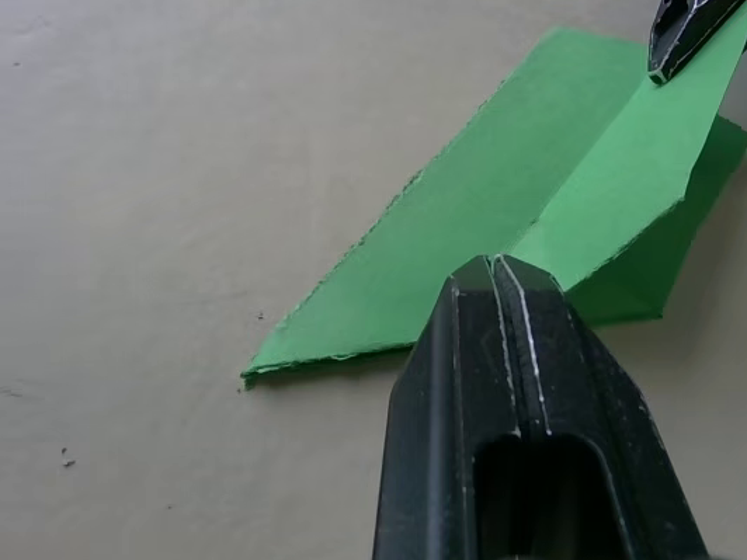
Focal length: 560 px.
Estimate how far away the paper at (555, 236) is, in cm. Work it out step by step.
Real size: about 6.9 cm
Edge pixels: (452, 140), (644, 318)
Size in the image = sqrt((644 - 452)^2 + (318 - 140)^2) = 262 px
Depth = focal length * real size / size in the image = 560 * 6.9 / 262 = 14.7 cm
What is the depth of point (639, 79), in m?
0.179
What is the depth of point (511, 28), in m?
0.182
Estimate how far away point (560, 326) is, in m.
0.069
